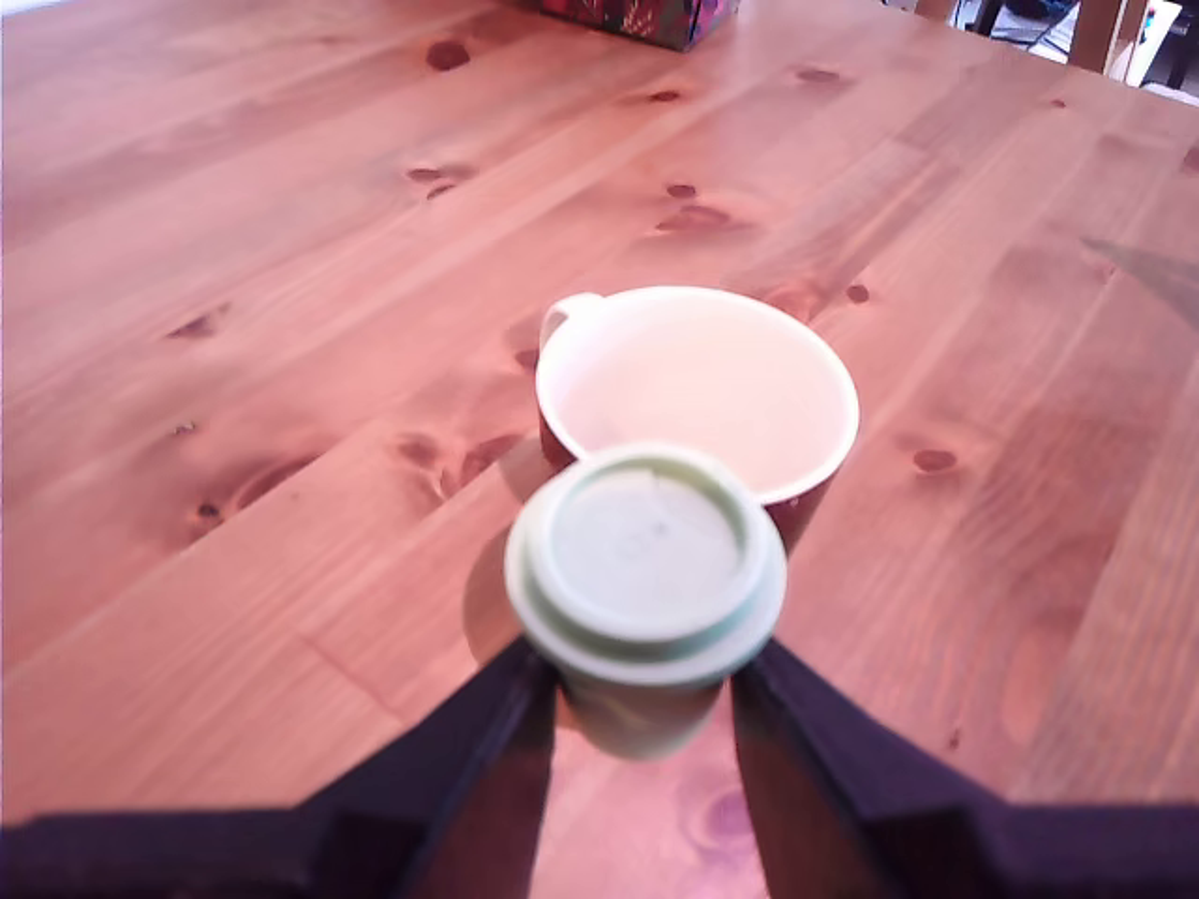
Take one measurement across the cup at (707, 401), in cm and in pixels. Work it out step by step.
Real size ≈ 8.3 cm
Edge pixels: (541, 343), (848, 452)
Apparent size = √((848 − 541)² + (452 − 343)²) = 326 px
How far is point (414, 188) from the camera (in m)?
0.41
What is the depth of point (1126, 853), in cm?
5.4
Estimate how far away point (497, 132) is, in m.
0.46
